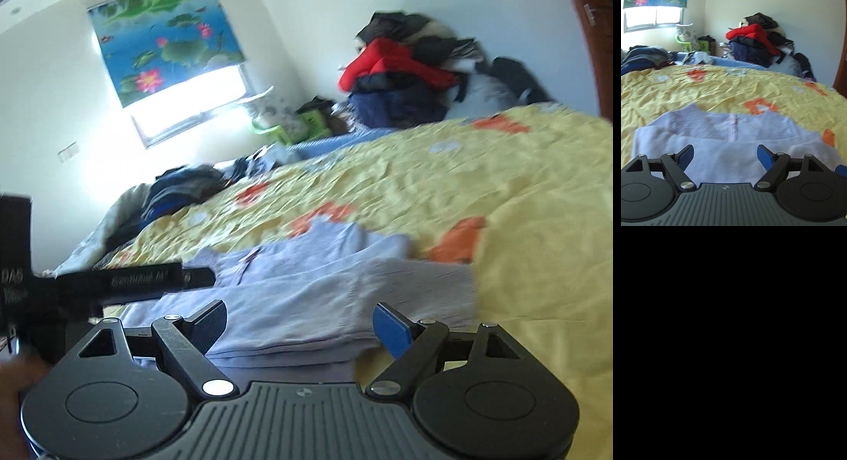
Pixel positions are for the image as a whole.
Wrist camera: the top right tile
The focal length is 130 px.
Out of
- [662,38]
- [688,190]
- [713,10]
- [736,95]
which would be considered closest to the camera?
[688,190]

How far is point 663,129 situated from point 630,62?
1.823ft

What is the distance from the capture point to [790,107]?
0.36 metres

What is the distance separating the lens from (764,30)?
134.1 centimetres

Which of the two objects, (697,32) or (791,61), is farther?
(697,32)

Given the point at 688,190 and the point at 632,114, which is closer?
the point at 688,190

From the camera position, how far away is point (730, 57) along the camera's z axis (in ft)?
4.67

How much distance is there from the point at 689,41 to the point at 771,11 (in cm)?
140.0

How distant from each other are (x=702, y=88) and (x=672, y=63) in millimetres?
435

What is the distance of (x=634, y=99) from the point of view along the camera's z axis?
30.0 centimetres

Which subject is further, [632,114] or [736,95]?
[736,95]

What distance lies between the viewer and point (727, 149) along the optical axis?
0.682 feet

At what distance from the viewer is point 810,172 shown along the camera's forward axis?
63 millimetres

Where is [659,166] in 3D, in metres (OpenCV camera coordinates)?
(-0.056, 0.041, 0.081)

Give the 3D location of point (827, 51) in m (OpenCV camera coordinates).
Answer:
(1.414, -0.913, 1.405)

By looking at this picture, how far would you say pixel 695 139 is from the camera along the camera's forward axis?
8.35 inches

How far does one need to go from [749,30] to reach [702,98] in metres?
1.33

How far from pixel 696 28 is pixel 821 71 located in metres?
2.42

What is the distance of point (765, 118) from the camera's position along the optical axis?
0.969ft

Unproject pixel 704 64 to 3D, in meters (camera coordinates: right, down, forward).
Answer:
(-0.167, -0.281, 0.701)

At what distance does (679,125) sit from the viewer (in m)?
0.24

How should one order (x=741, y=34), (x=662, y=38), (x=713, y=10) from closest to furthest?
(x=741, y=34), (x=662, y=38), (x=713, y=10)

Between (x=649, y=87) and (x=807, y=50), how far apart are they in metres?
2.04
